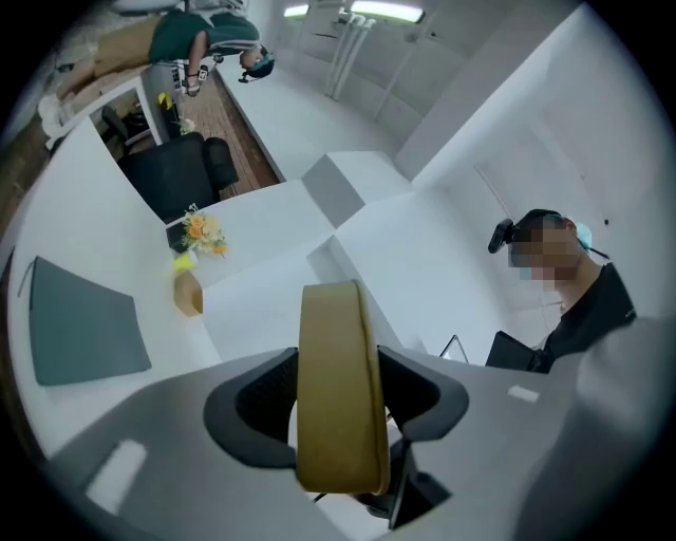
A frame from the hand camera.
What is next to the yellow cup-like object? A bunch of yellow and orange flowers is next to it.
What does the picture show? A fisheye view of a white room with a gripper around a tan block-like object, a desk area with flowers, and two people wearing head-mounted gear.
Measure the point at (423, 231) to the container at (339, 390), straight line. The actual distance between the point at (423, 231) and the container at (339, 390) is close to 130.7 cm.
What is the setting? An indoor room with white walls
